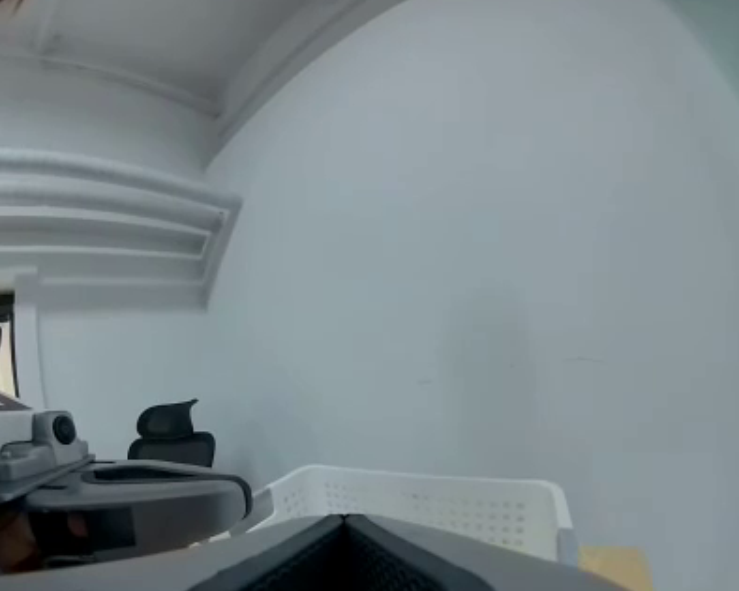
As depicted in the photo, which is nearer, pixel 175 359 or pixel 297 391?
pixel 297 391

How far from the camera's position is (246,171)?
4.730 ft

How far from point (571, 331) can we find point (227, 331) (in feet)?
4.960

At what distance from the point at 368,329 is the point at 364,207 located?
42.6cm

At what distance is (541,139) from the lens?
72.3cm

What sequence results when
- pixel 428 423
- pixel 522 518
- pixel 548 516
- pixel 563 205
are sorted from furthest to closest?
pixel 428 423 → pixel 563 205 → pixel 522 518 → pixel 548 516

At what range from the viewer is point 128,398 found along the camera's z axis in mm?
1129

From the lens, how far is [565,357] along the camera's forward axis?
0.635 metres

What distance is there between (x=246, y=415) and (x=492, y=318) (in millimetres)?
1266

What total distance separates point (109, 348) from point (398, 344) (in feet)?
4.805

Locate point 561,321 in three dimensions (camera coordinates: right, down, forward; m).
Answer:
(0.485, 0.044, 0.654)

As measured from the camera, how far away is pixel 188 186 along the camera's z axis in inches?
46.66

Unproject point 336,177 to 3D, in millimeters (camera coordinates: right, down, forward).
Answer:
(-120, -456, 1097)

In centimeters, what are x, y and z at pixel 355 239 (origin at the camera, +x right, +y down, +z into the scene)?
(-4.8, -19.9, 102.1)

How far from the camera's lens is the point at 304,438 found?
107.8cm

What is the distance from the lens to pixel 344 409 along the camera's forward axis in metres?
0.982

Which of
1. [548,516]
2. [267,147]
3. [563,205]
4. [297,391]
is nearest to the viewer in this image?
[548,516]

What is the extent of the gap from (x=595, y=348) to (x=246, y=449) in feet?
5.255

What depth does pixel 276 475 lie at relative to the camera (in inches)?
45.98

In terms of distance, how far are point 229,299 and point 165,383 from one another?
0.607 meters

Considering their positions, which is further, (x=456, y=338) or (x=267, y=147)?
(x=267, y=147)

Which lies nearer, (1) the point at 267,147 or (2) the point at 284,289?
(2) the point at 284,289

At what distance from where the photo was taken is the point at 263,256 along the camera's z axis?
130.2cm
